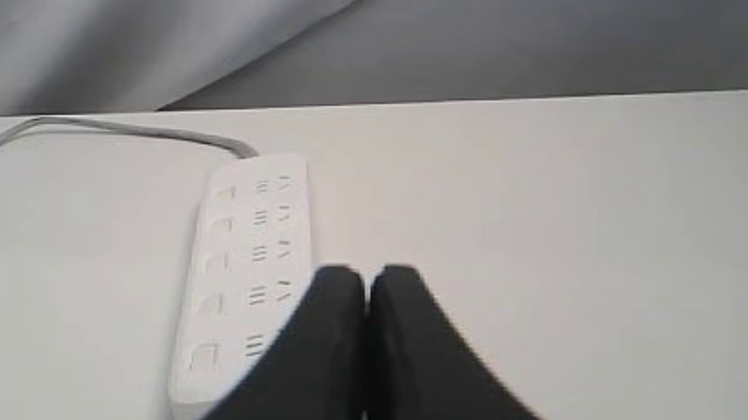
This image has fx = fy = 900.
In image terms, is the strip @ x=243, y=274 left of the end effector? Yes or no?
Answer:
yes
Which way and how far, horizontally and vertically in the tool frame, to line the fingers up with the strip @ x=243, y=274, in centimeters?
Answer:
left 6.0 cm / down 18.2 cm
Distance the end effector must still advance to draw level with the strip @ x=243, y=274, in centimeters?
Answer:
34.3 cm
